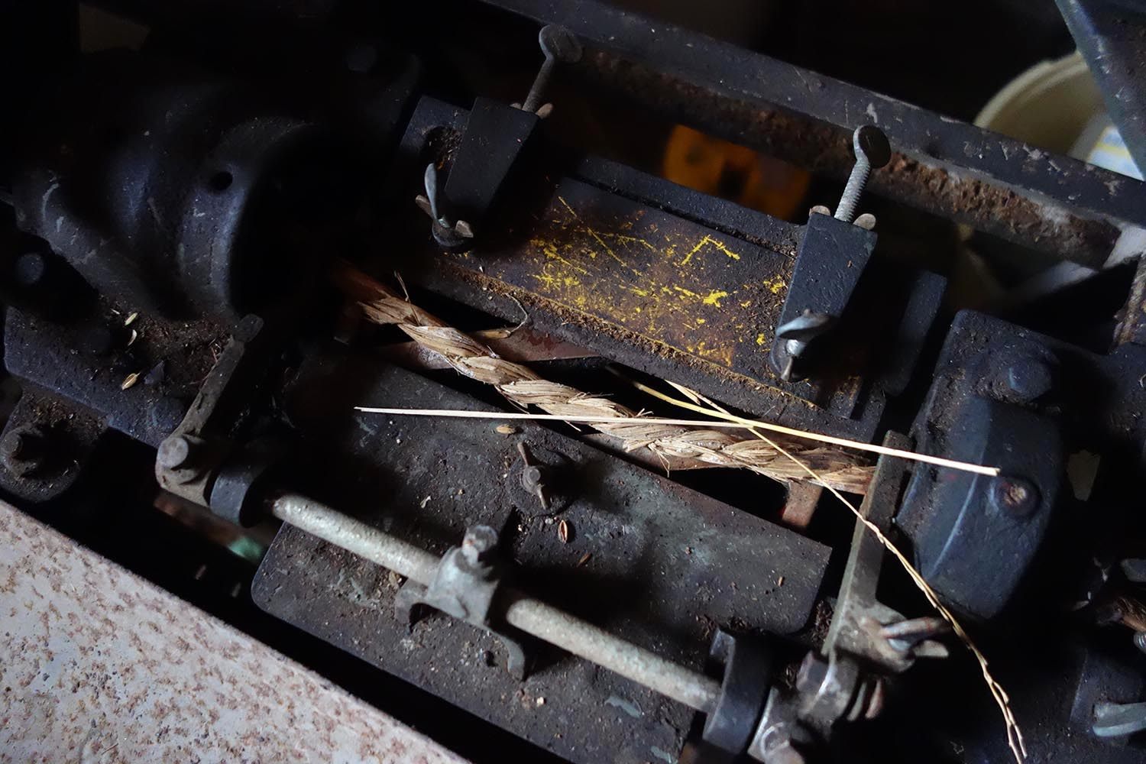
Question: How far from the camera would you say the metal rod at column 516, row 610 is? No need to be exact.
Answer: From where the picture was taken, the metal rod at column 516, row 610 is about 41 cm away.

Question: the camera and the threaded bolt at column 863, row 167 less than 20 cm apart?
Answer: Nope.

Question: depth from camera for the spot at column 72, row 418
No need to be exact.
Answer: From the lens, the spot at column 72, row 418 is about 50 cm away.

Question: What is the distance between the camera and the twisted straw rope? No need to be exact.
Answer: The distance between the lens and the twisted straw rope is 47 cm.

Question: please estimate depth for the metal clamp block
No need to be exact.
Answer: The metal clamp block sits 41 cm from the camera.

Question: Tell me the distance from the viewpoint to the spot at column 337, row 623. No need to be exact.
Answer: Relative to the camera, the spot at column 337, row 623 sits at a depth of 46 cm.

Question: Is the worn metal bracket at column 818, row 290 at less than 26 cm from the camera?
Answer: Nope.

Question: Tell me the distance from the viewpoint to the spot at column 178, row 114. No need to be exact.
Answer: In camera coordinates, the spot at column 178, row 114 has a depth of 44 cm.

